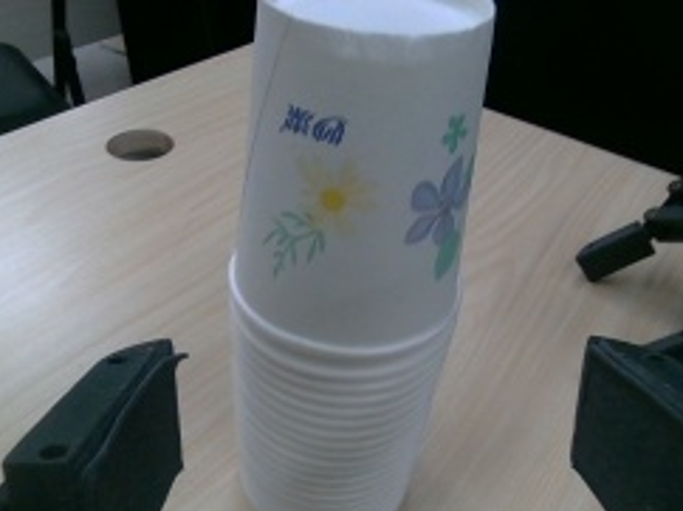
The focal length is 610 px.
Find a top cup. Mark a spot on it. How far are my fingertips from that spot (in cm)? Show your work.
Where the fingertips would meet: at (374, 374), depth ≈ 11.2 cm
Top cup: at (371, 69), depth ≈ 12.7 cm
Ahead = object depth − fingertip depth = 12.7 − 11.2 = 1.5 cm
Right of the fingertips ≈ 0.1 cm
Down from the fingertips ≈ -6.3 cm
Straight-line distance = √(ahead² + right² + down²) = √(1.5² + 0.1² + (-6.3)²) = 6.5 cm
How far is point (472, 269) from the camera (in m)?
0.373
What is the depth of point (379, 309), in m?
0.160
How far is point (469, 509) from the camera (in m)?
0.256
